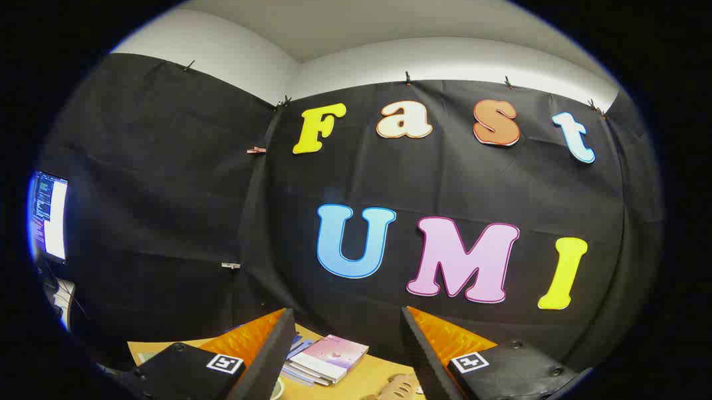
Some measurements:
### distance from camera to the pink cover at (329, 359)?
(1) 290.7 cm
(2) 84.2 cm
(3) 156.4 cm
(4) 45.3 cm
(4) 45.3 cm

### distance from camera to the spot at (218, 176)?
(1) 62.0 cm
(2) 103.5 cm
(2) 103.5 cm

### distance from camera to the spot at (324, 350)?
(1) 184.4 cm
(2) 50.4 cm
(3) 96.4 cm
(2) 50.4 cm

### distance from camera to the spot at (291, 237)?
(1) 202.6 cm
(2) 98.0 cm
(2) 98.0 cm

### distance from camera to the spot at (202, 197)?
(1) 177.4 cm
(2) 94.0 cm
(3) 334.6 cm
(2) 94.0 cm

### distance from camera to the spot at (387, 303)?
(1) 118.0 cm
(2) 69.6 cm
(3) 24.2 cm
(4) 41.1 cm
(2) 69.6 cm

### Along the viewing direction, how far away is the spot at (360, 362)?
(1) 81.2 cm
(2) 54.9 cm
(2) 54.9 cm

### If I'm looking through this camera, how far away is the spot at (412, 290)?
(1) 30.9 cm
(2) 67.4 cm
(2) 67.4 cm

